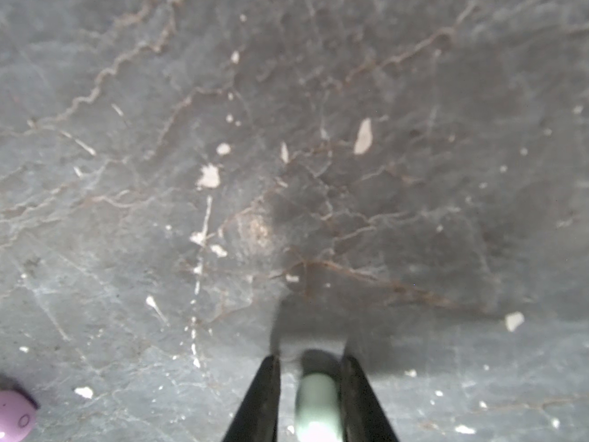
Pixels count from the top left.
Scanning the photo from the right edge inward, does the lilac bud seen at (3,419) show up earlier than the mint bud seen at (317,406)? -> no
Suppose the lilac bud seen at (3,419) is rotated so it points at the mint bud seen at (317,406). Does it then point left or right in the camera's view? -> right
